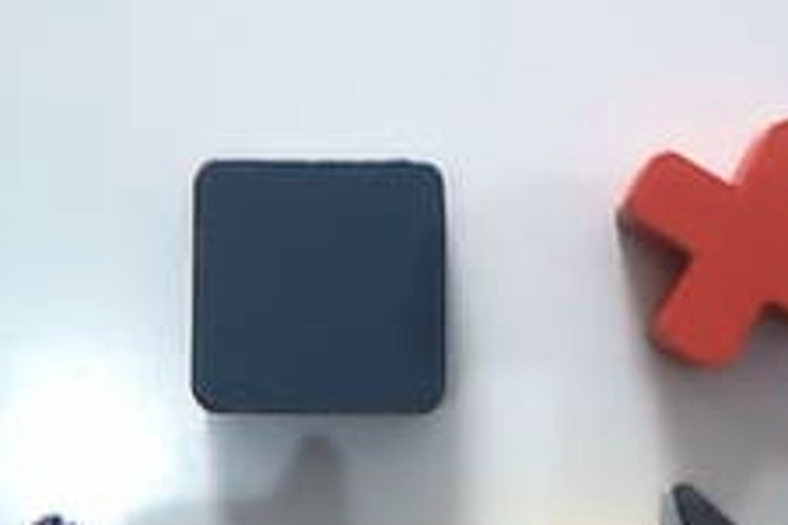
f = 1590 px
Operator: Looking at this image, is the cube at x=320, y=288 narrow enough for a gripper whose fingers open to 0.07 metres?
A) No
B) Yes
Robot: B) Yes
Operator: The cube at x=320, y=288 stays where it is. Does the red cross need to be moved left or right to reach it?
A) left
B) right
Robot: A) left
